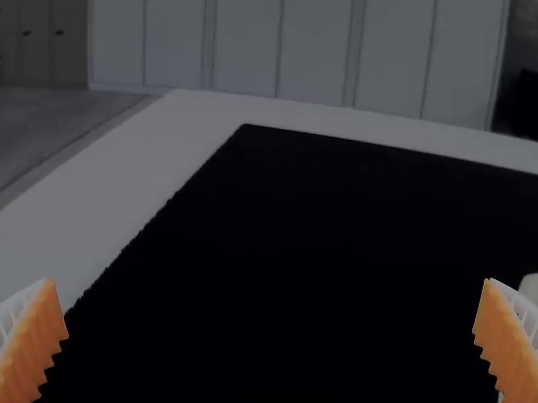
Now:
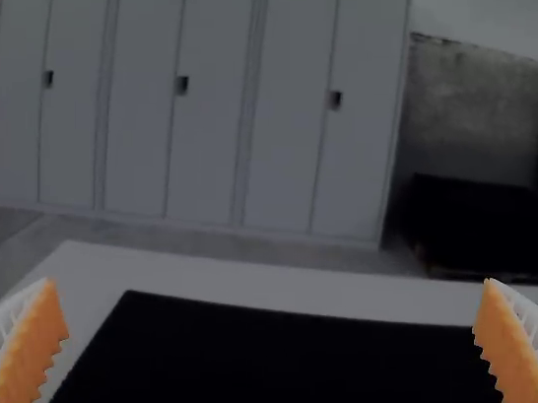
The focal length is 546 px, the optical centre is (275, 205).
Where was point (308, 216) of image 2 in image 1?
[420, 101]
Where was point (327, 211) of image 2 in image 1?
[439, 97]
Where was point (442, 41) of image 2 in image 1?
out of view
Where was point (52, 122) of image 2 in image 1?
[158, 5]
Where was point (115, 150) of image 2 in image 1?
[225, 30]
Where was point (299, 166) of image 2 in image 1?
[411, 50]
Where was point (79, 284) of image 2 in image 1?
[190, 119]
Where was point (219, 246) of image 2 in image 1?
hidden
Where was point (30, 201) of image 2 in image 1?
[134, 83]
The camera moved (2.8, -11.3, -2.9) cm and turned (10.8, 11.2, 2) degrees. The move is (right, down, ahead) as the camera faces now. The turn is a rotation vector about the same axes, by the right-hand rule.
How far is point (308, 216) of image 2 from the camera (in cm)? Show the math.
In image 1: (420, 101)
Lens distortion: too large to triangulate
Estimated depth ≈ 357.3 cm
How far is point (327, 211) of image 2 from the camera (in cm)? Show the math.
In image 1: (439, 97)
Lens distortion: too large to triangulate
Estimated depth ≈ 356.2 cm
